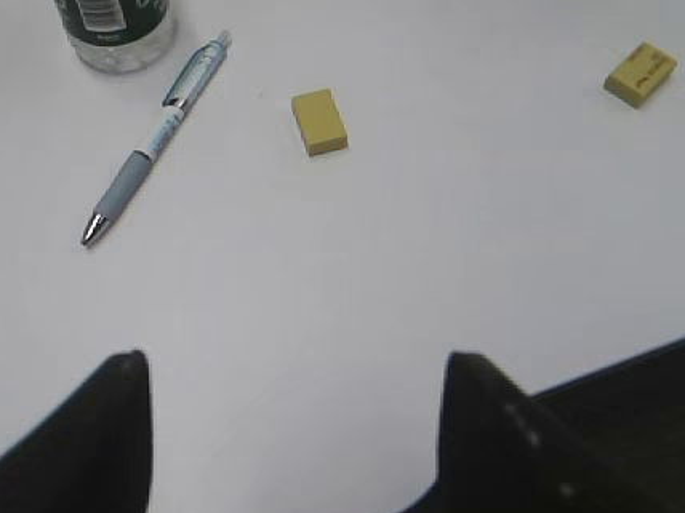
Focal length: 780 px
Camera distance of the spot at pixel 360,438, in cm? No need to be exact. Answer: About 34 cm
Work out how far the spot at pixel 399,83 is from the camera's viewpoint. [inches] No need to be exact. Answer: About 17 in
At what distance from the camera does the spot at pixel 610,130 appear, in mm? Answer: About 417 mm
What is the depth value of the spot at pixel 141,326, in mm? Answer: About 358 mm
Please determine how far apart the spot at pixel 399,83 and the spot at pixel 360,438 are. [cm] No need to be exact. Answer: About 19 cm
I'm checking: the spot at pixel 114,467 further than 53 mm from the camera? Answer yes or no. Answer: Yes
